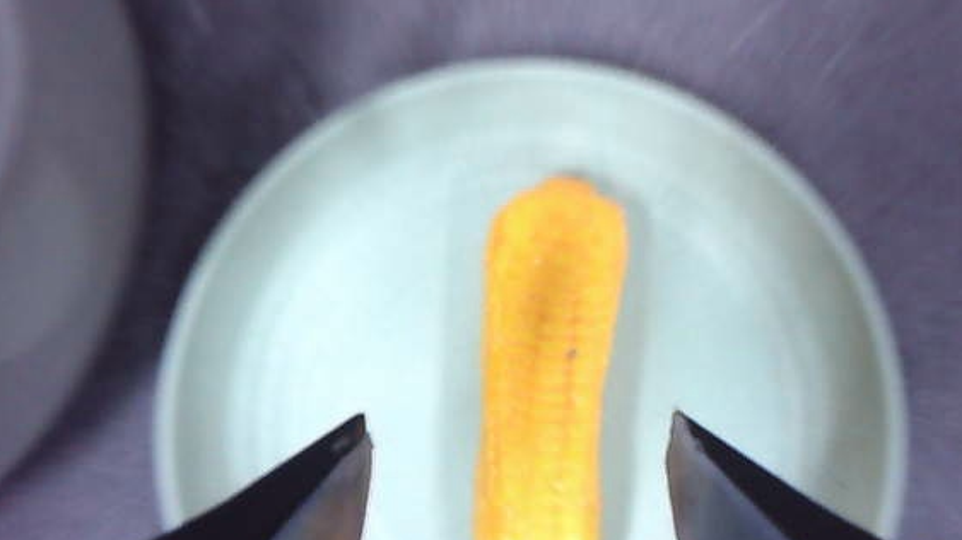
* **the plate at pixel (330, 305) fingertip range (m):** 0.12
* **pre-approach fingertip alignment for the corn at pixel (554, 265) (m; use signs: + is left and up):** (-0.01, 0.01)
* **approach-axis distance from the gripper tips to the corn (m):** 0.07
